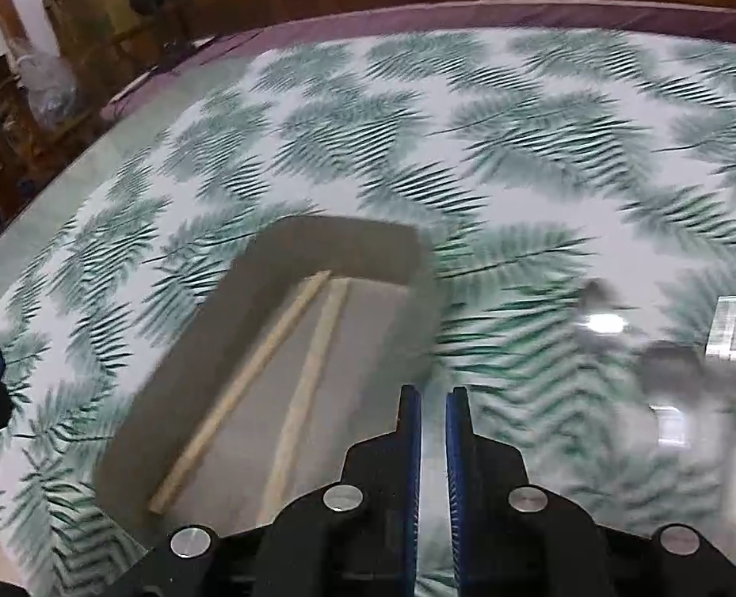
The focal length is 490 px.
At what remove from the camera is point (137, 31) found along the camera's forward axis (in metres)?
1.548

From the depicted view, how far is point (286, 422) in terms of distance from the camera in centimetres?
26.7

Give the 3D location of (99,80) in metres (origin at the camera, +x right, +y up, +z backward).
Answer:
(-1.064, 0.815, -1.542)

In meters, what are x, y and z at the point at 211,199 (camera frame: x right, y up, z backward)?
(-0.163, 0.100, -0.479)

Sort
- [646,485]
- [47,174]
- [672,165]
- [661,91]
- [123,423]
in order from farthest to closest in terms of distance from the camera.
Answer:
[47,174] > [661,91] > [672,165] > [123,423] > [646,485]

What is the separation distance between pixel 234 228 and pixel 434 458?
11.17 inches

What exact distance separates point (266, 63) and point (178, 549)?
0.847 m

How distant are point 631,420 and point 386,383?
121 millimetres

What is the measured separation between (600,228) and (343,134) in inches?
11.39

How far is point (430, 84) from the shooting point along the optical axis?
516mm

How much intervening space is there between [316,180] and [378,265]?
0.166m

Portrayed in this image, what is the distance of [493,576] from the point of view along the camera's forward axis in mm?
66

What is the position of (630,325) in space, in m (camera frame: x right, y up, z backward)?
(0.143, -0.016, -0.241)

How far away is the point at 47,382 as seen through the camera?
36.7 cm

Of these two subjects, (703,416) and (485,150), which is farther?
(485,150)

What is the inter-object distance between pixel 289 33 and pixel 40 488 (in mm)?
1419

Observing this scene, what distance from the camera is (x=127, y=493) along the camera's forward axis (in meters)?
0.228

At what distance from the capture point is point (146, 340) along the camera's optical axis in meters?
0.358

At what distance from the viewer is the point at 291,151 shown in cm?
49.3

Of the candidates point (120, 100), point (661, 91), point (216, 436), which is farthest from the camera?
point (120, 100)

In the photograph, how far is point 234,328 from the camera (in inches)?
11.75

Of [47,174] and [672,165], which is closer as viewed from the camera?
[672,165]

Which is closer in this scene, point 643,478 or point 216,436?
point 643,478
